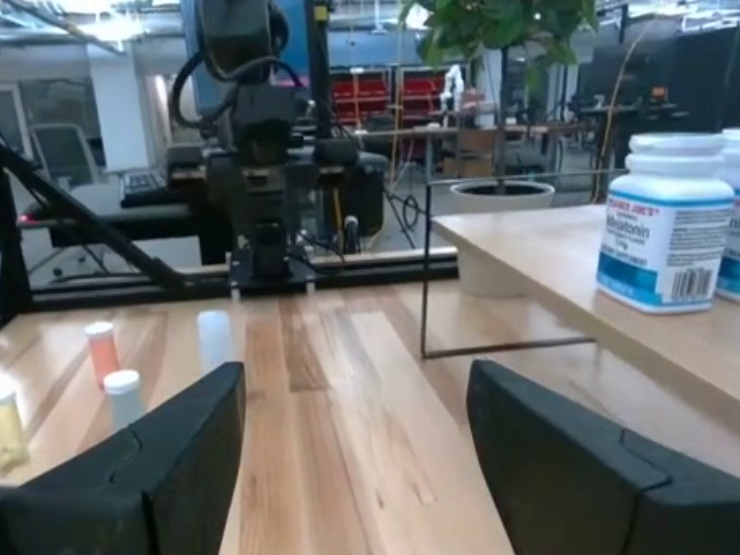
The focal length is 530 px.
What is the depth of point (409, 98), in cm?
400.8
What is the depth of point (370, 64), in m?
3.926
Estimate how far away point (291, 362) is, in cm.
56.1
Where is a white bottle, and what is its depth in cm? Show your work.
Pixel: (669, 203)
Endpoints: (654, 311), (680, 133)
Size in pixels = √((680 − 654)² + (311 − 133)²) = 180 px
True size ≈ 8.5 cm
Distance = focal length × true size ÷ size in pixels = 530 × 8.5 ÷ 180 = 25.0 cm
